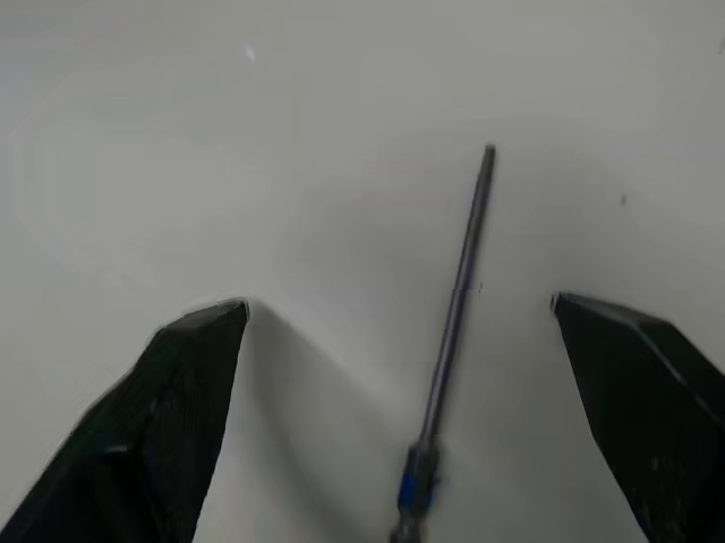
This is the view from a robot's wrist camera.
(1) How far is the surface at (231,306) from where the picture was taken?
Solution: That's 9.0 cm.
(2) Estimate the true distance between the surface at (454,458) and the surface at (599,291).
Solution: That's roughly 5.2 cm.
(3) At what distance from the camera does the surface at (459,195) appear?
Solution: Close to 11.4 cm.
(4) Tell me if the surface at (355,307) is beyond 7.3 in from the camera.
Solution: nope
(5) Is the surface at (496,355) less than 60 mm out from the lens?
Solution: nope
